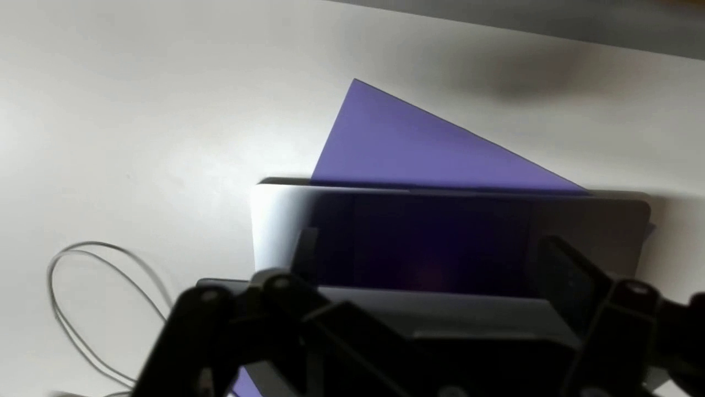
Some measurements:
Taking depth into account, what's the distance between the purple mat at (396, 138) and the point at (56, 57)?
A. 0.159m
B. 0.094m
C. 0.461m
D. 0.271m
D
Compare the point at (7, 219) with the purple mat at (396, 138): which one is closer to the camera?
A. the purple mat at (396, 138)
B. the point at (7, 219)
A
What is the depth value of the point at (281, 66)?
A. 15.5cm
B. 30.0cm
B
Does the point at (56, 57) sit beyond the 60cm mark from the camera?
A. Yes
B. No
B
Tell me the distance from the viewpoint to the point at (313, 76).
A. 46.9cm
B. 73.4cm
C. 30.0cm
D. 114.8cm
C
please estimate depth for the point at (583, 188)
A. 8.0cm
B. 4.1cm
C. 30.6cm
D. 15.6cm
C
